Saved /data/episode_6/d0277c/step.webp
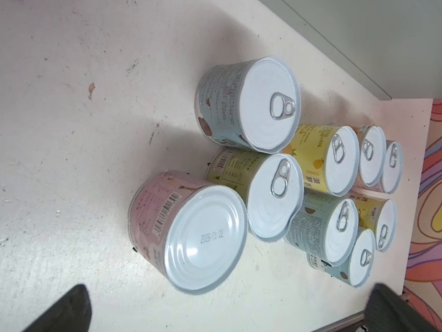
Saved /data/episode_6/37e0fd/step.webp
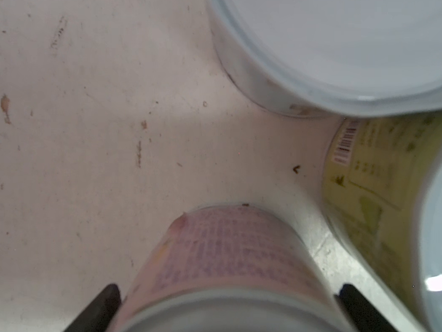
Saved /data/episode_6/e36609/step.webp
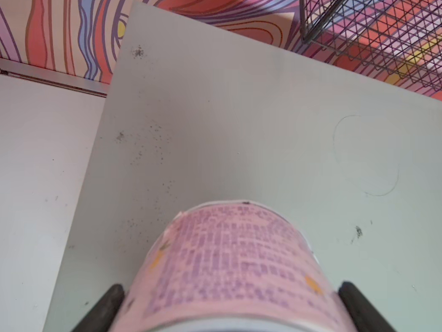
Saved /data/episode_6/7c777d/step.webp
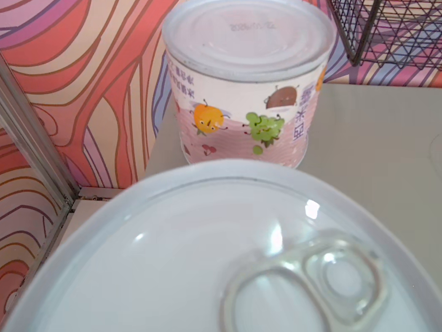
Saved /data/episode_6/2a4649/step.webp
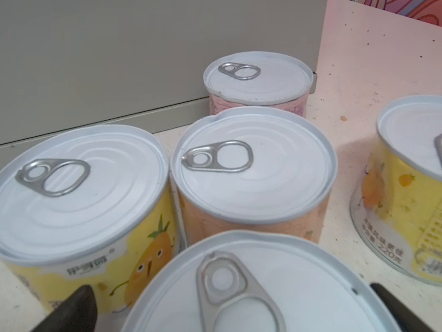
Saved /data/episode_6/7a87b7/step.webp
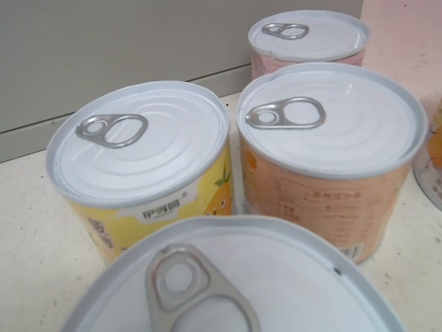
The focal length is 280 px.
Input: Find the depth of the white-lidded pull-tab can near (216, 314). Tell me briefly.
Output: Somewhere near 2.6 inches.
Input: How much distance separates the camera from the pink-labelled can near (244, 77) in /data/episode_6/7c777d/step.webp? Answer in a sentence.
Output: Its depth is about 4.0 inches.
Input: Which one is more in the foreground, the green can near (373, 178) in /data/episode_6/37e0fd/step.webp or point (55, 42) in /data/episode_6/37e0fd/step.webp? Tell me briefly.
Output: The green can near (373, 178) in /data/episode_6/37e0fd/step.webp, it seems.
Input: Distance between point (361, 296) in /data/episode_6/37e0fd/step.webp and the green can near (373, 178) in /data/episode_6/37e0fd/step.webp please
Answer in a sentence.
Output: They're about 1.4 inches apart.
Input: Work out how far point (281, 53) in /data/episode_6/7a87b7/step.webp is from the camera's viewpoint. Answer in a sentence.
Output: It's 6.3 inches away.
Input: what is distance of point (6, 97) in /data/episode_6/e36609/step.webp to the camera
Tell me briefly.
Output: Somewhere near 19.0 inches.
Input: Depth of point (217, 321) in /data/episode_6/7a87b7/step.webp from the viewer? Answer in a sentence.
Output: It's roughly 2.6 inches from the lens.
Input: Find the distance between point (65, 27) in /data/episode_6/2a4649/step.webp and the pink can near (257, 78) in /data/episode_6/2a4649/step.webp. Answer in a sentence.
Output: It's about 5.1 inches.
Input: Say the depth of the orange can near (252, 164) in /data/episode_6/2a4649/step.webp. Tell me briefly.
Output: Depth: 5.1 inches.
